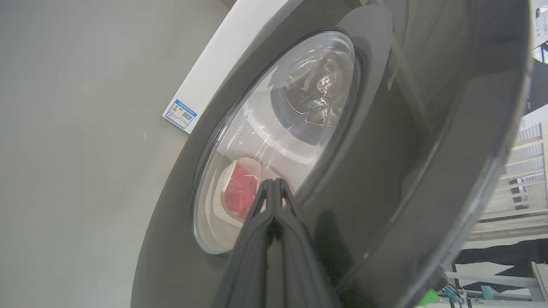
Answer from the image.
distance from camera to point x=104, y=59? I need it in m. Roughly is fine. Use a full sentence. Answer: From where the picture was taken, point x=104, y=59 is about 0.65 meters away.
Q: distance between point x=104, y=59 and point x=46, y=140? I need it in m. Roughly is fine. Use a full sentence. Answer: The real-world distance between point x=104, y=59 and point x=46, y=140 is approximately 0.32 meters.
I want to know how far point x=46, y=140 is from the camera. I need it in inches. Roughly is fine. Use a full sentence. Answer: The distance between the lens and point x=46, y=140 is 19 inches.
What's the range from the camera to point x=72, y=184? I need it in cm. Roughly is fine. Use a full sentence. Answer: Point x=72, y=184 lies at roughly 51 centimeters from the camera.
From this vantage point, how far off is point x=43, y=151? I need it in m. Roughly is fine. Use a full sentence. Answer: From the lens, point x=43, y=151 is about 0.48 meters away.
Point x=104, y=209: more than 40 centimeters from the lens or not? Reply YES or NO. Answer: YES
